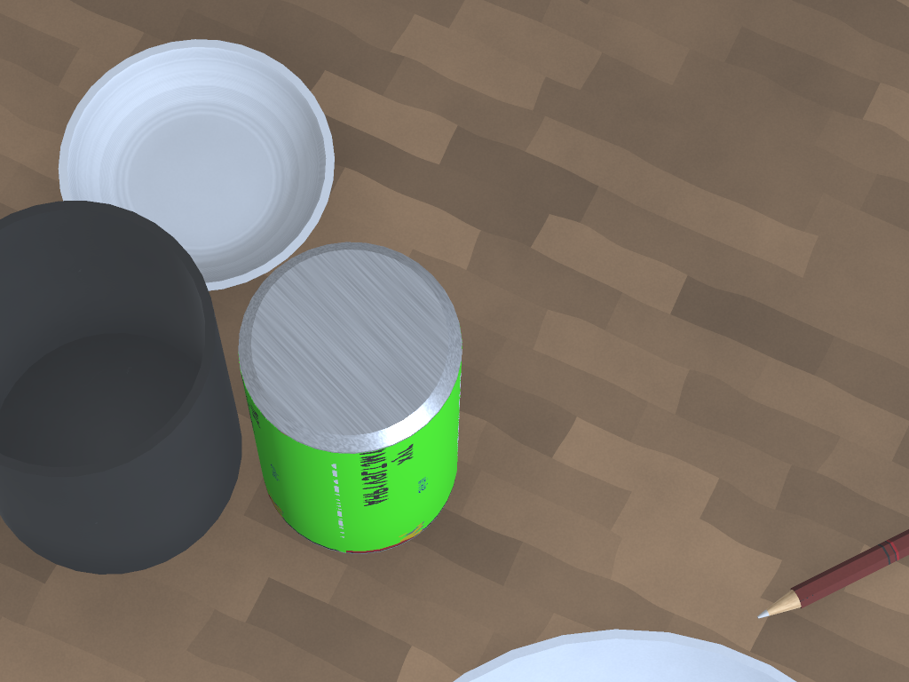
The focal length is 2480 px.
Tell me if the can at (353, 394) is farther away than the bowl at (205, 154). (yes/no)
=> no
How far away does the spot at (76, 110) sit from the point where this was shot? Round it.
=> 86 cm
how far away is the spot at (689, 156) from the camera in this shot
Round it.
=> 88 cm
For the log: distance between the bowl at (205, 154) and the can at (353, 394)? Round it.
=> 18 cm
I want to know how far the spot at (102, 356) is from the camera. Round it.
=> 85 cm
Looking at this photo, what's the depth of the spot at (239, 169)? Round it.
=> 87 cm
